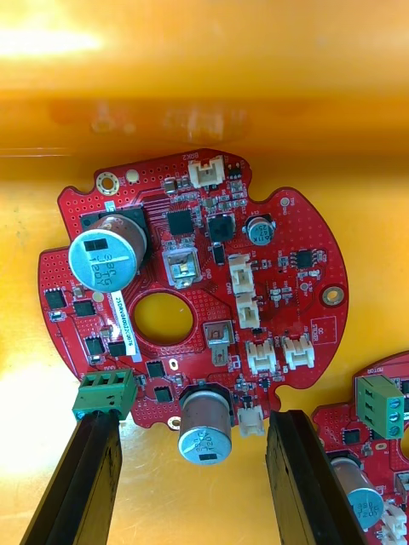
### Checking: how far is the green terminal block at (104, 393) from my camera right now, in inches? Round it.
4 inches

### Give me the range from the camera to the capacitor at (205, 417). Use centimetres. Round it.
10 centimetres

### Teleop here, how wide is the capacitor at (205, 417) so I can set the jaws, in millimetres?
16 millimetres

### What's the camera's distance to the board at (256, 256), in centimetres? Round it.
10 centimetres

